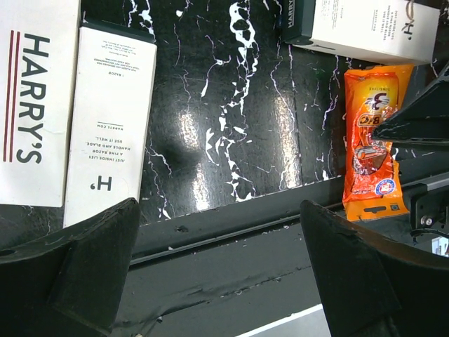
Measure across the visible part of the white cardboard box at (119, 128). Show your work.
Actual size ≈ 5.7 cm
Endpoints: (72, 124), (146, 131)
Size in pixels = sqrt((146 - 72)^2 + (131 - 124)^2) = 74 px
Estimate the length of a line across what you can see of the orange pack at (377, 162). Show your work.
Actual size ≈ 17.6 cm
Endpoints: (377, 218), (378, 66)
Size in pixels = sqrt((378 - 377)^2 + (218 - 66)^2) = 152 px
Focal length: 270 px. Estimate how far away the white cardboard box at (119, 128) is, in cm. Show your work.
Depth = focal length * actual size / size in pixels = 270 * 5.7 / 74 = 20.8 cm
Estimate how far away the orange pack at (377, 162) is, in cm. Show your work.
Depth = focal length * actual size / size in pixels = 270 * 17.6 / 152 = 31.3 cm
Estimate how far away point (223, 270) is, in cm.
30.8
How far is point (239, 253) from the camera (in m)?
0.31
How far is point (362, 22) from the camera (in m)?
0.27
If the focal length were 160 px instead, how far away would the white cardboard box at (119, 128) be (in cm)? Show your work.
Depth = focal length * actual size / size in pixels = 160 * 5.7 / 74 = 12.3 cm
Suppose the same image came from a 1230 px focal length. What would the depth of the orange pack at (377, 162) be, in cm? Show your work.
Depth = focal length * actual size / size in pixels = 1230 * 17.6 / 152 = 142.4 cm
